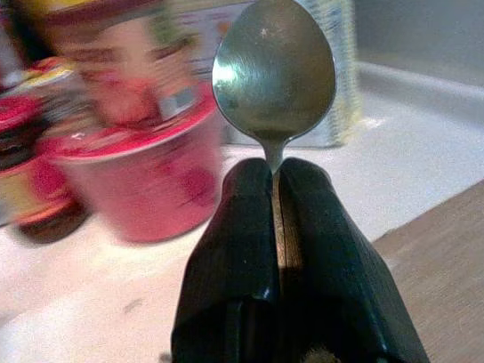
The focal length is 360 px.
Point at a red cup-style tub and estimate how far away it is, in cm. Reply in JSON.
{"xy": [138, 177], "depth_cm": 23.2}
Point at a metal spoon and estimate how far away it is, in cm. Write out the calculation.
Location: (274, 68)
Edges: (228, 121), (320, 28)
Apparent size = √((320 - 228)² + (121 - 28)²) = 131 px
Actual size ≈ 4.5 cm
Distance from the camera = focal length × actual size / apparent size = 360 × 4.5 / 131 = 12.4 cm
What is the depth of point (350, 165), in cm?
29.9
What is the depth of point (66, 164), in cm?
23.2
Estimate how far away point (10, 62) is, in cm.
28.5
